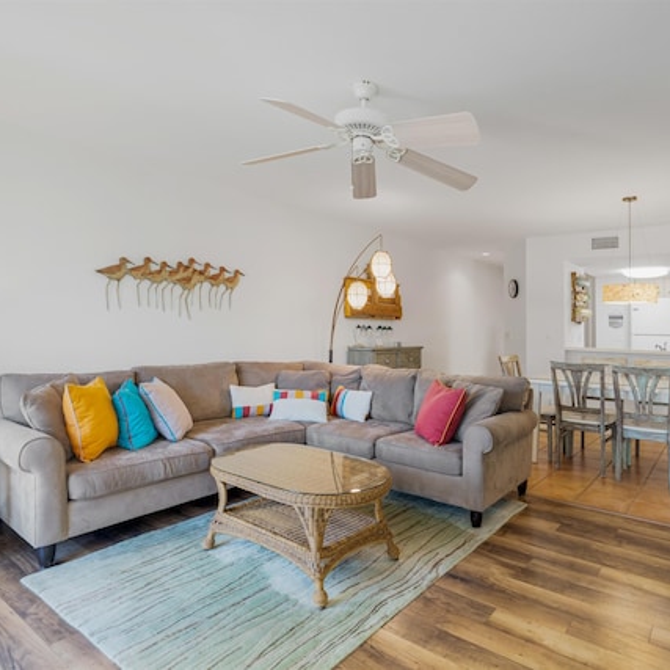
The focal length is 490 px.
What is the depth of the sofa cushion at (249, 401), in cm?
400.8
